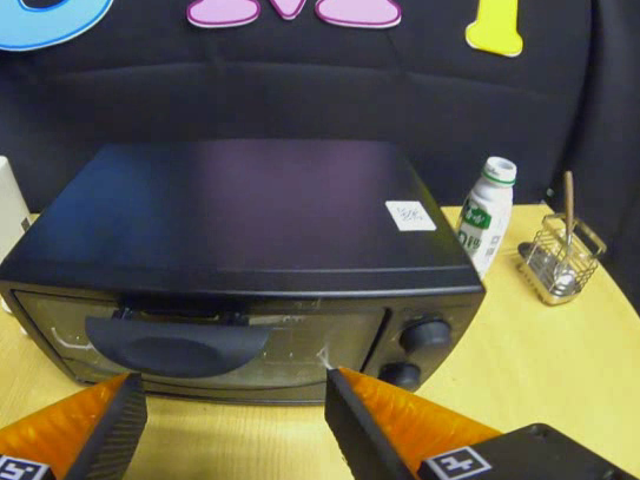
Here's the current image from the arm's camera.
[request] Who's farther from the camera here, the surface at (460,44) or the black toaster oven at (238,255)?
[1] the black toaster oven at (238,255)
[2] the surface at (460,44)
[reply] [2]
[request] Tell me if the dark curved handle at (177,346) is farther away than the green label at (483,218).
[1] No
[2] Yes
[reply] [1]
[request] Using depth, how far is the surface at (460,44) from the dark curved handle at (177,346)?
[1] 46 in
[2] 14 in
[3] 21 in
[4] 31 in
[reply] [4]
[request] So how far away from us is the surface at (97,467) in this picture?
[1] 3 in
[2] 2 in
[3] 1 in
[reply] [1]
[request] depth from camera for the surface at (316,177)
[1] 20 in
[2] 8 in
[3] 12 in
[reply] [3]
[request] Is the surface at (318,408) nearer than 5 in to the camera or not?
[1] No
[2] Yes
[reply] [1]
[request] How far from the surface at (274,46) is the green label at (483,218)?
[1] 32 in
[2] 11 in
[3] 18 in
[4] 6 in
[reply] [3]
